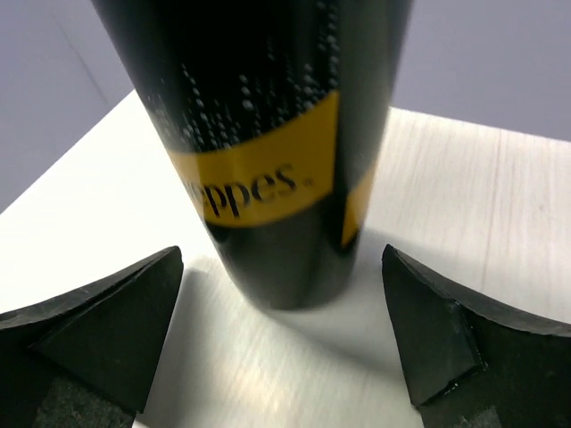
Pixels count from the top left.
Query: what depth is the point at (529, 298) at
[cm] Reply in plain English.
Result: Looking through the camera, the point at (529, 298) is about 13.4 centimetres away.
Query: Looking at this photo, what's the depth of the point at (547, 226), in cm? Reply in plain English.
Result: The point at (547, 226) appears at a camera distance of 15.1 centimetres.
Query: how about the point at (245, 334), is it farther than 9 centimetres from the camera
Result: Yes
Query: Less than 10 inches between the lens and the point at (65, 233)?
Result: Yes
